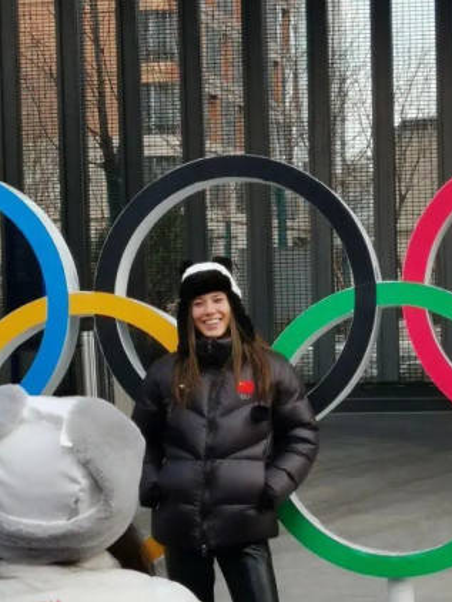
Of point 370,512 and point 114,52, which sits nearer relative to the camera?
point 370,512

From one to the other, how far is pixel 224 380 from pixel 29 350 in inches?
571

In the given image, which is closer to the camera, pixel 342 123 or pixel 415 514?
pixel 415 514

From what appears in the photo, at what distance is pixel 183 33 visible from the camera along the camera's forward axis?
2240 cm

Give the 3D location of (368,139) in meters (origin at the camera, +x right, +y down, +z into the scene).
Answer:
(1.74, -1.98, 22.31)

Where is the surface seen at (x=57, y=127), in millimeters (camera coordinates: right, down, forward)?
(-2073, -2134, 22416)

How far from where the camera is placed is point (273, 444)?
6628 mm

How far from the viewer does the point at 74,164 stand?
2240 cm

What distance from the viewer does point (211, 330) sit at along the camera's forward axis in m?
6.50

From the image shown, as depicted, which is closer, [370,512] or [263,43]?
[370,512]

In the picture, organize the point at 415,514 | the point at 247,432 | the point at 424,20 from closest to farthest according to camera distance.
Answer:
the point at 247,432 < the point at 415,514 < the point at 424,20

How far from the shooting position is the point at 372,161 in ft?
73.3

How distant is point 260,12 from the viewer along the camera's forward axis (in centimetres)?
2230

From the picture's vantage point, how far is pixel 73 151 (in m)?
22.4

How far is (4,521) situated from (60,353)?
4.53 metres

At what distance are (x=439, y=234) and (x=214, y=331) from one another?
1.15 metres

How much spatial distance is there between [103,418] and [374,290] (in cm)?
438

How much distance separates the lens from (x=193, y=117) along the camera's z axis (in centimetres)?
2227

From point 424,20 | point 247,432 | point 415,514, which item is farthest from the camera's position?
point 424,20

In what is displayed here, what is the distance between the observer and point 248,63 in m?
22.3

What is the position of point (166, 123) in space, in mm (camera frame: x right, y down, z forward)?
(-739, -2188, 22456)

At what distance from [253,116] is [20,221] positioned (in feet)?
49.8

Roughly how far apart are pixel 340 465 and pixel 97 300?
929 cm
